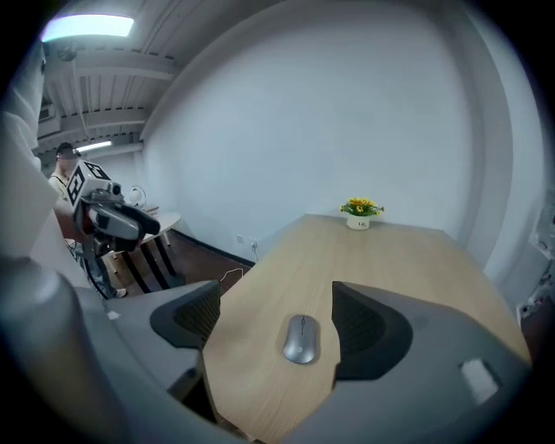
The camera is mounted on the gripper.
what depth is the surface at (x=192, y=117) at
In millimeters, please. I'd say 1158 millimeters.
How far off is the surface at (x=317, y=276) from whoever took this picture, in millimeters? 395 millimeters.
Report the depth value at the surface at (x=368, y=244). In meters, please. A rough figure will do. Depth: 0.52 meters.
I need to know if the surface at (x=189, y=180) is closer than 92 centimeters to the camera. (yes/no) no
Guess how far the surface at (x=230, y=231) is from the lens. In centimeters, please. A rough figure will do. Its depth is about 149 centimeters.
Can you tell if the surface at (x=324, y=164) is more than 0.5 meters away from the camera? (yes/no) yes
